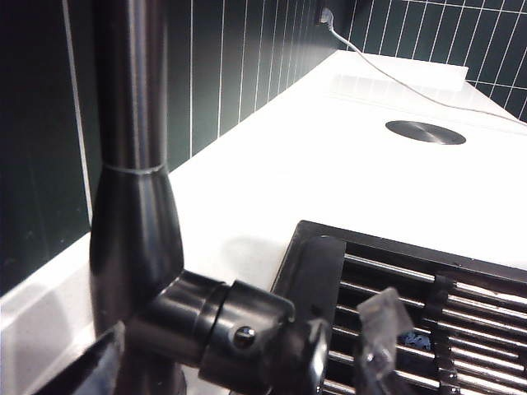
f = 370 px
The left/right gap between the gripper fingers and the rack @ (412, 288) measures 14cm to the right.
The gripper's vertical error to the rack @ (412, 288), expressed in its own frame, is 17cm down.
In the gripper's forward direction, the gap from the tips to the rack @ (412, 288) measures 21cm.
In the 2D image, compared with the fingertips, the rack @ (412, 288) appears higher.
